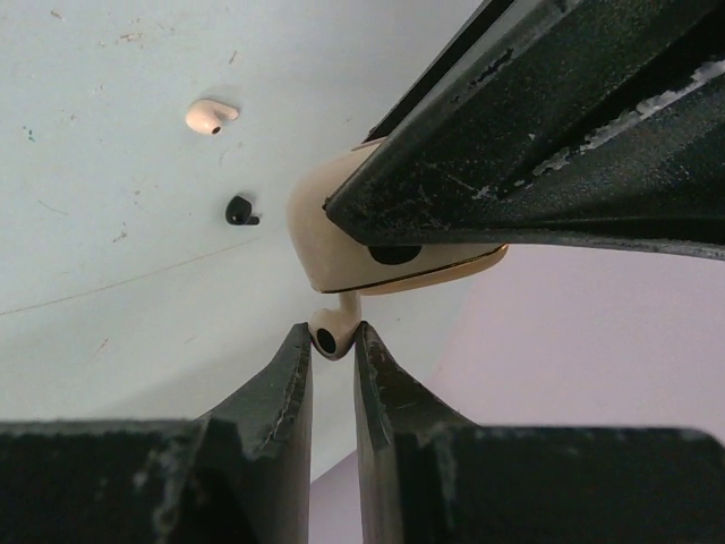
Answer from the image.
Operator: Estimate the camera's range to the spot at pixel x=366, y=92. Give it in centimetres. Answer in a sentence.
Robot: From the viewpoint of this photo, the spot at pixel x=366, y=92 is 33.5 centimeters away.
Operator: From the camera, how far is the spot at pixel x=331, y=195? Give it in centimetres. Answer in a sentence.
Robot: Seen from the camera, the spot at pixel x=331, y=195 lies at a depth of 10.9 centimeters.
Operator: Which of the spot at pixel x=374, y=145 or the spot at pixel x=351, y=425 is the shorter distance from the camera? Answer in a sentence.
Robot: Between the spot at pixel x=374, y=145 and the spot at pixel x=351, y=425, the one closer to the camera is the spot at pixel x=374, y=145.
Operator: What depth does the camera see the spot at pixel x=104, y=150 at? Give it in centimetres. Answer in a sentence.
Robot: The estimated depth of the spot at pixel x=104, y=150 from the camera is 22.0 centimeters.
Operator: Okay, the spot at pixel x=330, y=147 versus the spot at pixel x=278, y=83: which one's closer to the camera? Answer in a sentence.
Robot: Between the spot at pixel x=278, y=83 and the spot at pixel x=330, y=147, the nearer to the camera turns out to be the spot at pixel x=278, y=83.
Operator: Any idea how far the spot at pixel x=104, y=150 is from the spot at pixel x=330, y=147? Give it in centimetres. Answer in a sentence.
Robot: The segment joining the spot at pixel x=104, y=150 and the spot at pixel x=330, y=147 has a length of 15.5 centimeters.
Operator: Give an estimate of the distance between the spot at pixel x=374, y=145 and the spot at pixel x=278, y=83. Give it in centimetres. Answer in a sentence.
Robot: From the spot at pixel x=374, y=145 to the spot at pixel x=278, y=83 it is 18.4 centimeters.
